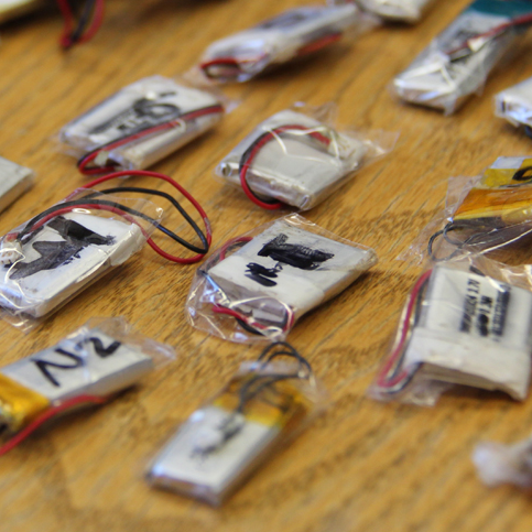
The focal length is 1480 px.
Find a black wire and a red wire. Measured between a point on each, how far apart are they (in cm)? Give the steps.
Black wire: pixel (106, 204), depth ≈ 27.5 cm
Red wire: pixel (12, 440), depth ≈ 23.0 cm
Difference across the image ≈ 3.9 cm
Depth difference = 27.5 − 23.0 = 4.5 cm
Total distance = √(difference across the image² + depth difference²) = √(3.9² + 4.5²) = 6.0 cm
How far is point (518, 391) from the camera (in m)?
0.230
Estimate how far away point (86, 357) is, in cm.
24.1
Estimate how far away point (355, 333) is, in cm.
24.9
